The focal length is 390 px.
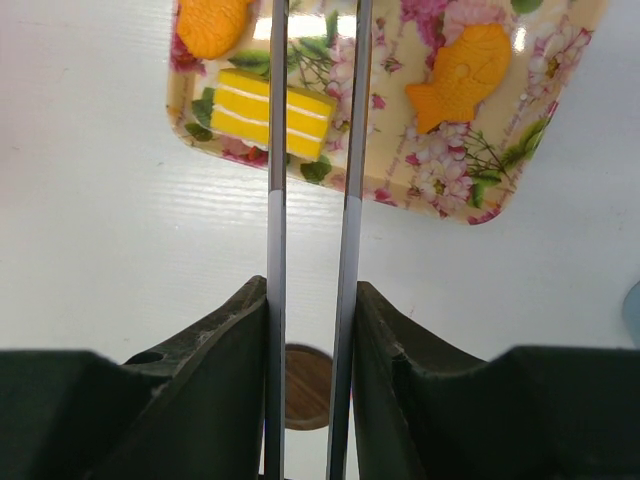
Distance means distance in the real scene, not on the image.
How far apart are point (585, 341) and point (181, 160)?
1.022 ft

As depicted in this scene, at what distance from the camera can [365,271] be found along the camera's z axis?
279mm

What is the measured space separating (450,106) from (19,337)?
401 millimetres

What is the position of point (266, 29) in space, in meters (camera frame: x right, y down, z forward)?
(-0.029, -0.117, 0.220)

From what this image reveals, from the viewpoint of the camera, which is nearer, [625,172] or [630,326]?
[625,172]

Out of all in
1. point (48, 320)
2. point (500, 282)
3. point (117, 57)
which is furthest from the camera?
point (48, 320)

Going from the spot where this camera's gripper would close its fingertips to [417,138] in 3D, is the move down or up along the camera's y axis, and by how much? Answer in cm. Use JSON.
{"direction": "up", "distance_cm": 7.8}

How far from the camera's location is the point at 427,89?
21.4 centimetres

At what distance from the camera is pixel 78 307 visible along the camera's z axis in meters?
0.326

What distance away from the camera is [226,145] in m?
0.243

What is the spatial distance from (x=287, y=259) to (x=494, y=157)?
5.93 inches

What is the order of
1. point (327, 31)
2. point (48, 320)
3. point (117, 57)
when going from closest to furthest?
1. point (327, 31)
2. point (117, 57)
3. point (48, 320)

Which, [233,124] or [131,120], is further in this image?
[131,120]

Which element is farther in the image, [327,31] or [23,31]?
[23,31]

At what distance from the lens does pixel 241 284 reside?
0.296m

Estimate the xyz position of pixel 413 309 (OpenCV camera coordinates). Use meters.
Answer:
(0.070, 0.053, 0.287)

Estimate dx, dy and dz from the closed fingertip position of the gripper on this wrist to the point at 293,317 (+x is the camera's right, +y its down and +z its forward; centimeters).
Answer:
(-1.6, 4.3, 15.3)

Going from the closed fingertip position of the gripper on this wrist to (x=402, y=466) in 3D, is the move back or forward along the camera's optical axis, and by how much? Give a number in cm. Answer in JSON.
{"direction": "back", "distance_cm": 9.2}

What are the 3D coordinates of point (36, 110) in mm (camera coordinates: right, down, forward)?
(-188, -85, 260)

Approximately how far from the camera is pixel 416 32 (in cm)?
21.1

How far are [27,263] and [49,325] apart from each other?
61 mm

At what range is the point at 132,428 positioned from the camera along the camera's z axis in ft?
0.108

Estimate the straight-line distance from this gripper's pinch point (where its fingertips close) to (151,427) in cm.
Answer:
11.3

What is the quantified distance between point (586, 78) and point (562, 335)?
0.572ft

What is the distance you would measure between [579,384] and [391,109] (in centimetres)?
21.7

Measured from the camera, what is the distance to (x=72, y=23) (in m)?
0.235

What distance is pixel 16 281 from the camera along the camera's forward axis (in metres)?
0.323
